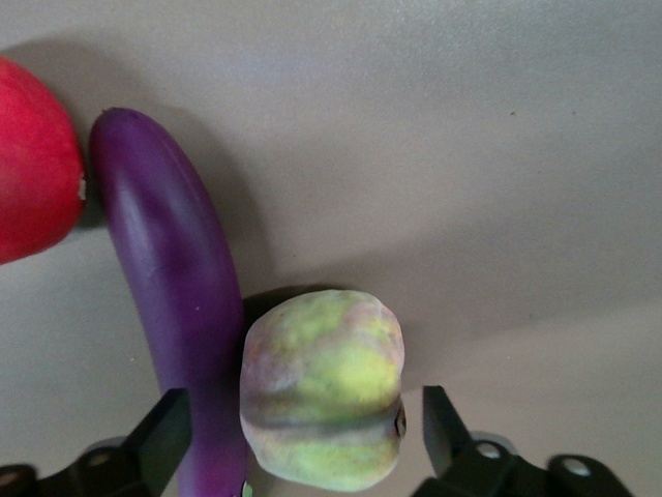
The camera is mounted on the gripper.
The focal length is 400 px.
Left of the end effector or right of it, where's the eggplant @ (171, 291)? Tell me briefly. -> Left.
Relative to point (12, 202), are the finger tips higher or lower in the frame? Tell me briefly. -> The finger tips are lower in the frame.
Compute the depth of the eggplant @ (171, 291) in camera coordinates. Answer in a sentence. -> It's roughly 0.147 m from the lens.
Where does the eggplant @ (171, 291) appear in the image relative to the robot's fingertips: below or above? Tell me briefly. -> The eggplant @ (171, 291) appears above the robot's fingertips in the image.
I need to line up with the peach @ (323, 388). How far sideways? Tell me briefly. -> About 0.007 m to the right, I think.
